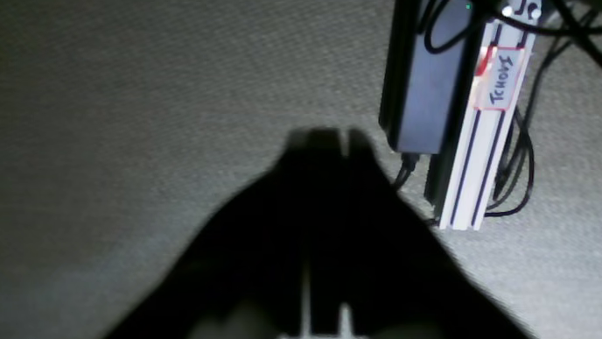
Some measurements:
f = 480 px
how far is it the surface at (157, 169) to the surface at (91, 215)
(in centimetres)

Straight line: 15 cm.

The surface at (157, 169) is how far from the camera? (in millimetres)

731 mm or so.

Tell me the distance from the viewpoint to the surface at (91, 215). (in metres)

About 0.78 m.

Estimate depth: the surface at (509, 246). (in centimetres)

Around 73 cm.

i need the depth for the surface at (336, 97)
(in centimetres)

Maybe 65 cm.

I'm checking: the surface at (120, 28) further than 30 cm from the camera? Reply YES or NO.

YES.

